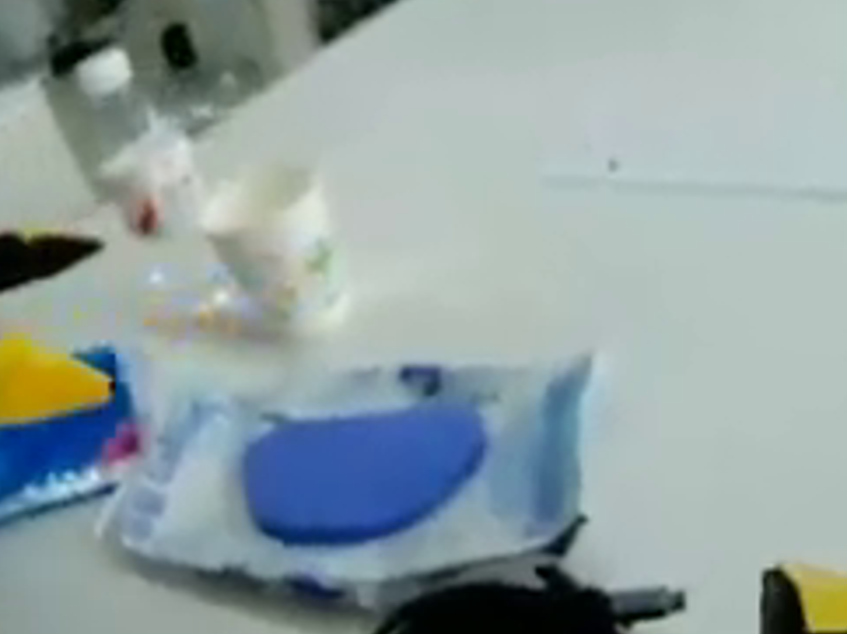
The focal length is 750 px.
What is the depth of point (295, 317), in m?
0.408
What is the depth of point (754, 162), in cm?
40.0
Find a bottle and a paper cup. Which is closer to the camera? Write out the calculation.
Bottle: pixel (145, 155), depth ≈ 43.2 cm
Paper cup: pixel (267, 225), depth ≈ 37.6 cm
Compare the depths: 37.6 < 43.2
Answer: paper cup
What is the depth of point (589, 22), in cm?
72.1
